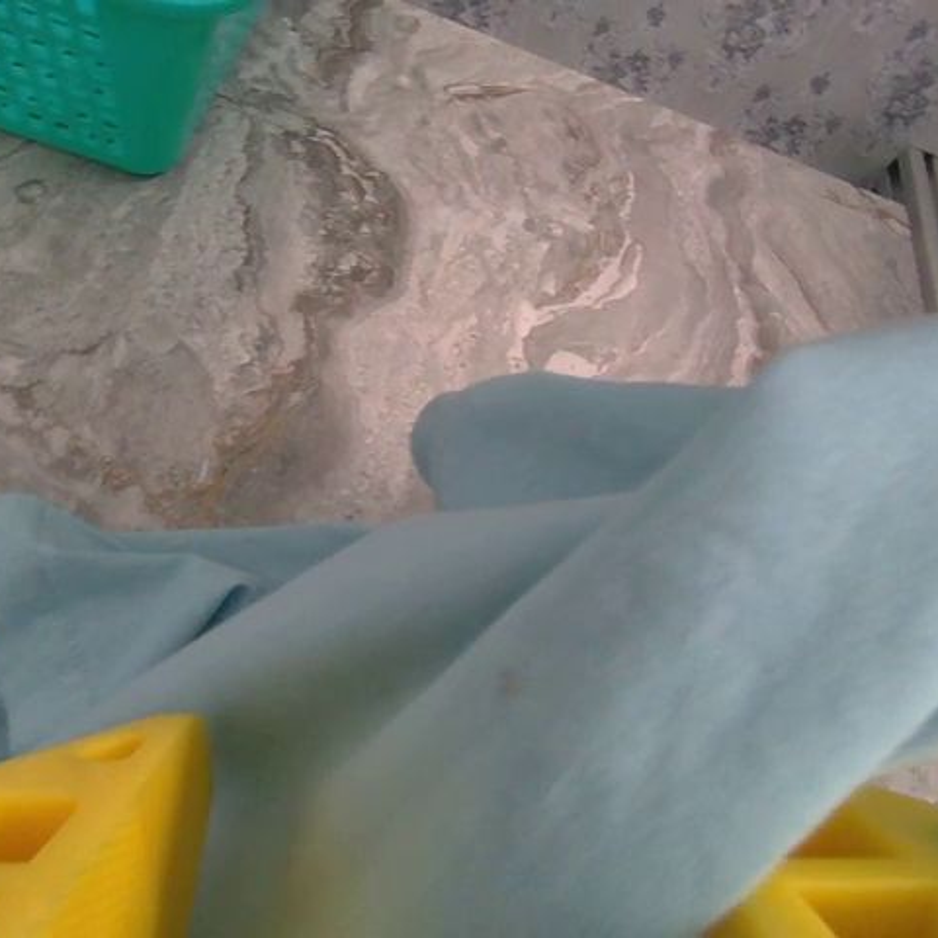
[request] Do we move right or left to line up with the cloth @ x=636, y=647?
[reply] Right.
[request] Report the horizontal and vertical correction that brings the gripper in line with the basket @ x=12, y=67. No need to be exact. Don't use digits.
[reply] Left one hundred forty-one millimetres and up eighty-five millimetres.
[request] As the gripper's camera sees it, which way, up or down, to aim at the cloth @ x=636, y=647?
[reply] Up.
